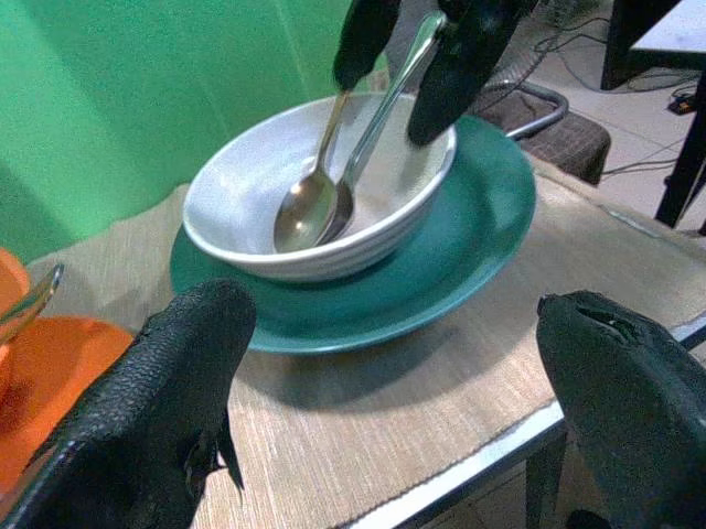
how far away is point column 143, row 443 from the camera in this shot
Use cm.
Answer:
5.8 centimetres
Give an estimate of the distance between point column 287, row 359 and point column 406, row 467. Use cm.
Answer:
8.5 centimetres
Which is nearer in depth, point column 138, row 190 or point column 207, row 389?
Answer:
Point column 207, row 389
Of point column 311, row 162 and point column 287, row 359, which one is farther from the camera?
Answer:
Point column 311, row 162
How far would I have to move to get from point column 340, row 62 to point column 311, row 162 in a straight line? Use cm.
Answer:
7.7 centimetres
Could you check which is nearer to the camera, point column 406, row 467 or point column 340, row 62?
Answer:
Point column 406, row 467
how far is it point column 207, row 389 to point column 138, row 190
Use cm.
Answer:
36.7 centimetres
